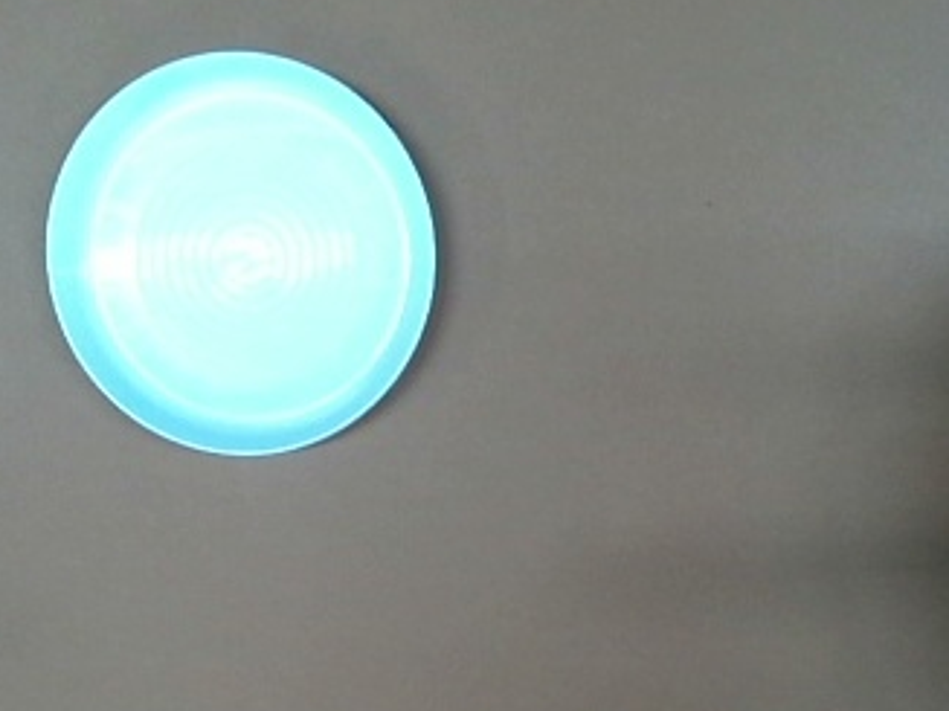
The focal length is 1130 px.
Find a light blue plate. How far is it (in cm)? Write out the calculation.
Location: (242, 242)
Edge pixels: (240, 53), (240, 454)
Size in the image = 454 - 53 = 401 px
True size ≈ 18.5 cm
Depth = focal length · true size / size in the image = 1130 · 18.5 / 401 = 52.1 cm
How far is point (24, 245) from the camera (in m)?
0.55
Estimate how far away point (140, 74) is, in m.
0.53
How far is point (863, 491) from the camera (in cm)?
55.1
